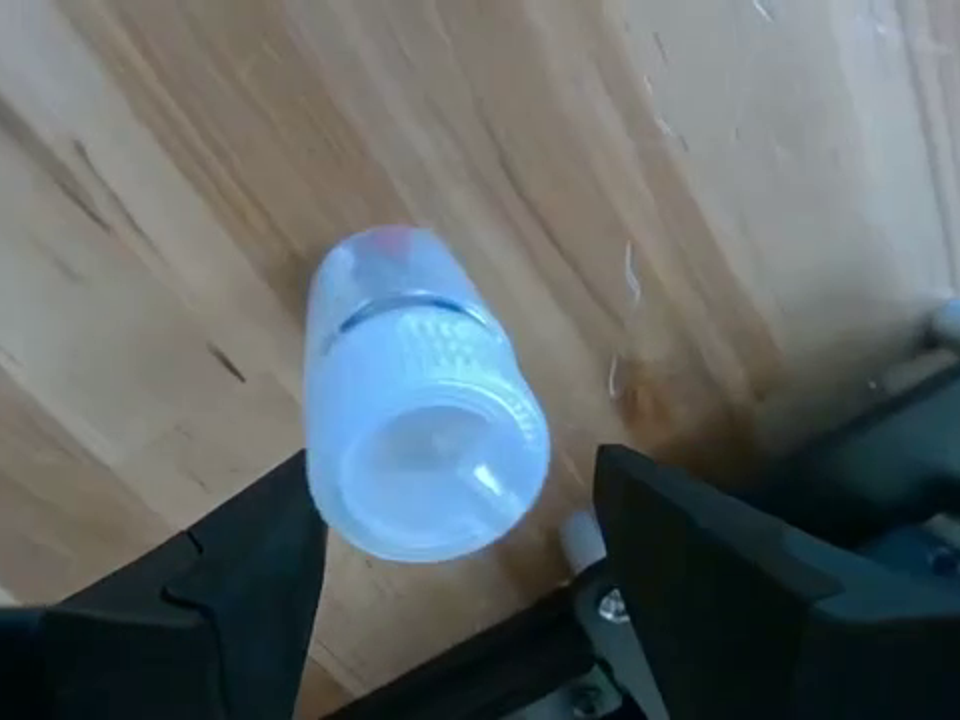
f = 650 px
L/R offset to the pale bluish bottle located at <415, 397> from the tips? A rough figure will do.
0.01 m to the left, roughly.
